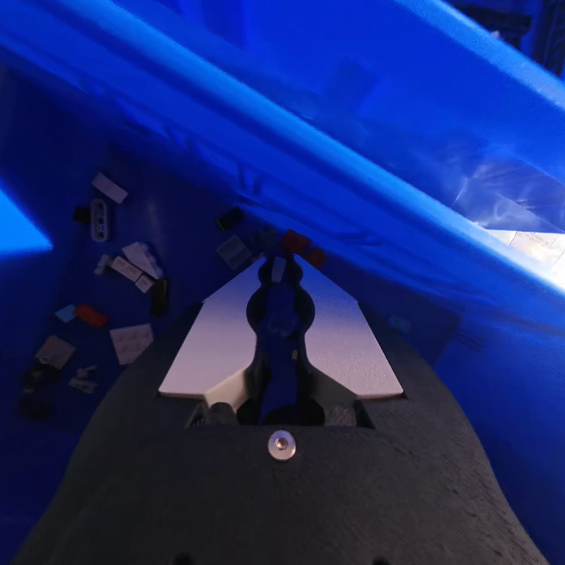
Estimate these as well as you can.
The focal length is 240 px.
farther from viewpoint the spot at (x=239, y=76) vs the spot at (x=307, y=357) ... The spot at (x=239, y=76).
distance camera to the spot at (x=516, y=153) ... 8cm.
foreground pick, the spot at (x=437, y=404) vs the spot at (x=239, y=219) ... The spot at (x=437, y=404).
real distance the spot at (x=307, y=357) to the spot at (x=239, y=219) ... 10cm.
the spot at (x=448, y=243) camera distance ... 6cm.
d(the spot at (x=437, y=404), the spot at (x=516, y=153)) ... 8cm.
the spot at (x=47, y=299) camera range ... 14cm.
